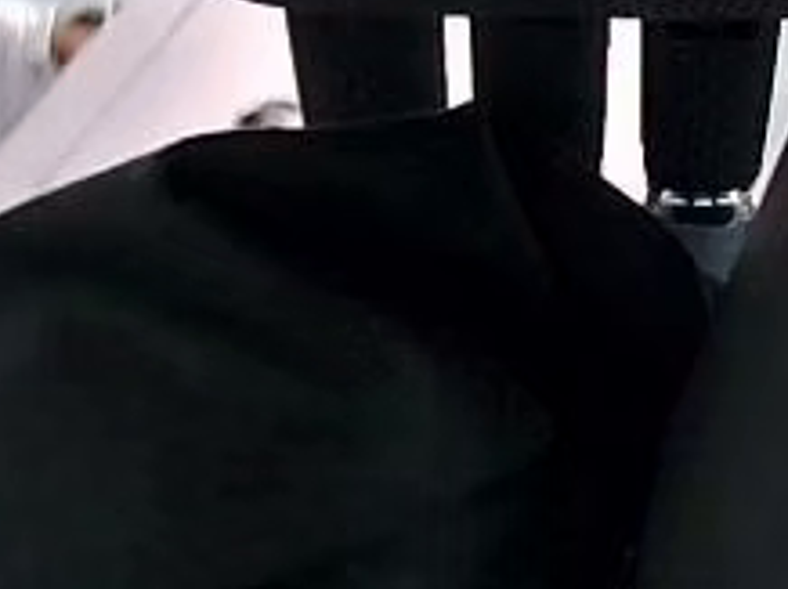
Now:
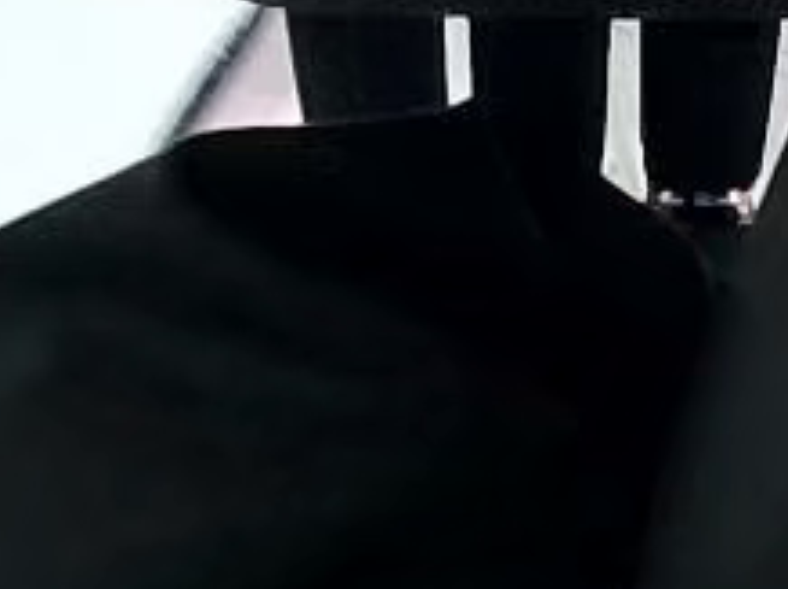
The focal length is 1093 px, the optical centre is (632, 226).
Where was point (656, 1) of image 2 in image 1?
on the gripper
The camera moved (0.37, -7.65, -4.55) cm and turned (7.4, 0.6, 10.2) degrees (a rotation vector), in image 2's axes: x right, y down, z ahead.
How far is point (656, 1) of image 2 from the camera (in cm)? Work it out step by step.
Same point in image 1: it moves with the camera, so can't triangulate
Depth by eye ≈ 9.2 cm
